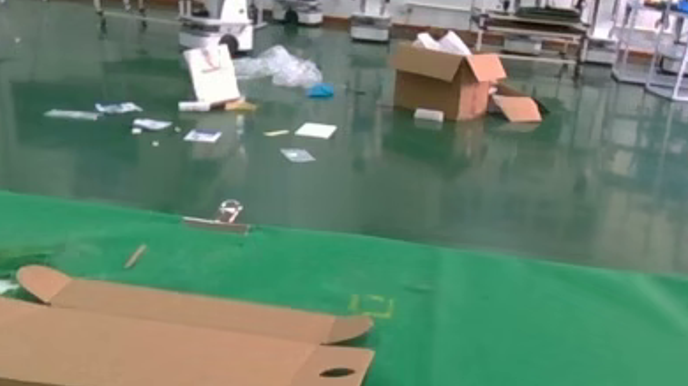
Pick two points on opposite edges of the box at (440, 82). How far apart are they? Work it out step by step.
Physical size ≈ 56.7 cm
Opposite edges: (395, 77), (489, 89)
Size in pixels = sqrt((489 - 395)^2 + (89 - 77)^2) = 95 px
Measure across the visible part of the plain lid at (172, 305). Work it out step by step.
Physical size ≈ 28.8 cm
Opposite edges: (20, 282), (362, 334)
Size in pixels = sqrt((362 - 20)^2 + (334 - 282)^2) = 346 px
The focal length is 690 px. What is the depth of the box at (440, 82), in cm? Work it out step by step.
Distance = focal length * physical size / size in pixels = 690 * 56.7 / 95 = 411.8 cm
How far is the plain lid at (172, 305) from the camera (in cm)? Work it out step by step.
Distance = focal length * physical size / size in pixels = 690 * 28.8 / 346 = 57.4 cm
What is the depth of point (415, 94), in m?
4.11
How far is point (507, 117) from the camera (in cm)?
436.9
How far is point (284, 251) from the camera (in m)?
0.71
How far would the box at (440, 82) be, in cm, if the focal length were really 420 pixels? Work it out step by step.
Distance = focal length * physical size / size in pixels = 420 * 56.7 / 95 = 250.7 cm
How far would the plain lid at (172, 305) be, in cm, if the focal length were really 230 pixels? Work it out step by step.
Distance = focal length * physical size / size in pixels = 230 * 28.8 / 346 = 19.1 cm
